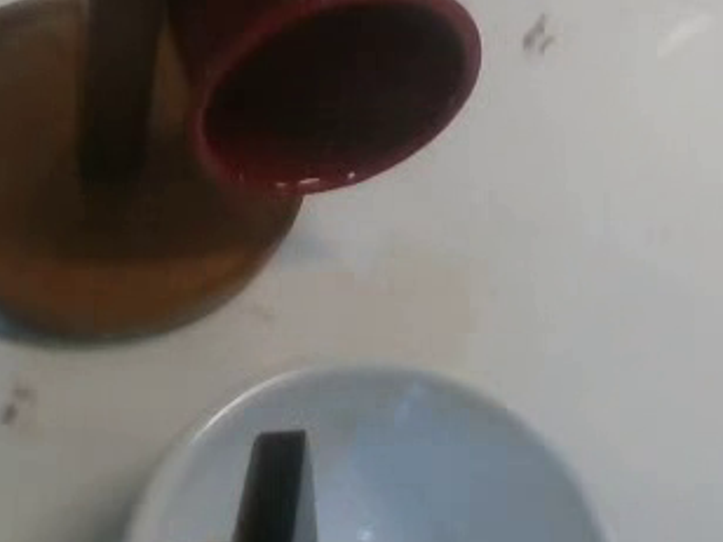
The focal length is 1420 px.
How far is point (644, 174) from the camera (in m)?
0.579
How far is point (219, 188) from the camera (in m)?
0.512
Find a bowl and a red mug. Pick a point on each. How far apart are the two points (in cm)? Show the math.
Bowl: at (458, 526), depth ≈ 43.8 cm
Red mug: at (327, 57), depth ≈ 47.6 cm
Gap across the image ≈ 15.5 cm
Depth gap = 47.6 - 43.8 = 3.8 cm
Distance = √(gap across the image² + depth gap²) = √(15.5² + 3.8²) = 16.0 cm
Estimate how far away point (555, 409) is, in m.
0.510
